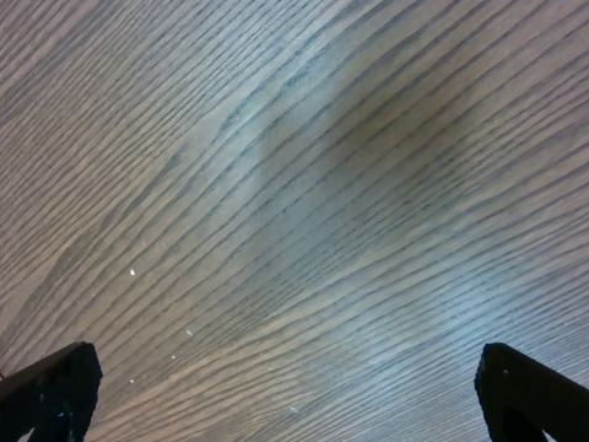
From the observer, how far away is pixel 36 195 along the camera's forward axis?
0.26m

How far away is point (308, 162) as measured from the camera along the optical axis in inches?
9.07

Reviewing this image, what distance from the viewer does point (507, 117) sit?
0.21 metres

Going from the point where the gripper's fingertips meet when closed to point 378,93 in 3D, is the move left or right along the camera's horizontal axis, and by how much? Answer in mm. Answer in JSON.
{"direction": "right", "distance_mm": 48}

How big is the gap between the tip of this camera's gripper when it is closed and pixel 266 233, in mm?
156

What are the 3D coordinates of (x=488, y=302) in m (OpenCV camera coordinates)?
(0.120, 0.050, 0.248)

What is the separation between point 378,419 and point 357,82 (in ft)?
0.76

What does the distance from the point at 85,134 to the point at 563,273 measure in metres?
0.30

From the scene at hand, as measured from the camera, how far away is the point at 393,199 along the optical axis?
9.17 inches

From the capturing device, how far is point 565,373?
260 millimetres

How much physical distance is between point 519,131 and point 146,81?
20.7cm

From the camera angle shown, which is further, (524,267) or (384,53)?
(524,267)

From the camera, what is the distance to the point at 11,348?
0.30 metres

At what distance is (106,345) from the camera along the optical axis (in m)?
0.29

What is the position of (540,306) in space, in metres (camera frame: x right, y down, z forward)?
(0.150, 0.052, 0.246)

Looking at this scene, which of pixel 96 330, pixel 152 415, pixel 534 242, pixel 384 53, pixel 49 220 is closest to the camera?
pixel 384 53

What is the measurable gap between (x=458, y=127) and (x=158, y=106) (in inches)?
6.61

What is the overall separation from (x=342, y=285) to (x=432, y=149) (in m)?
0.10

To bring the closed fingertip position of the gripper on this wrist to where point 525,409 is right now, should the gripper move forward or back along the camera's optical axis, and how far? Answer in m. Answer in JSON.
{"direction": "back", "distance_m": 0.017}

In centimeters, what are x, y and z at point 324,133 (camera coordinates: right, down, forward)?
(1.7, -4.9, 22.4)

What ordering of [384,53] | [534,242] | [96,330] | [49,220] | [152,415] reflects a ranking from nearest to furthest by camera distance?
1. [384,53]
2. [534,242]
3. [49,220]
4. [96,330]
5. [152,415]

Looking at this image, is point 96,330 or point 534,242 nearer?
point 534,242

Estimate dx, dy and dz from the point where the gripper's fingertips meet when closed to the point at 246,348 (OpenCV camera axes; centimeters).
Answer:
(-3.1, 5.5, 18.5)

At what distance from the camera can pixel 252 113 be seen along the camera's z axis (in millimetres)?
224

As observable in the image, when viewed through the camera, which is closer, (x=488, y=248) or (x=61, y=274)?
(x=488, y=248)

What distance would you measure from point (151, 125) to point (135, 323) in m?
0.14

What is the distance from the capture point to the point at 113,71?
22.4 cm
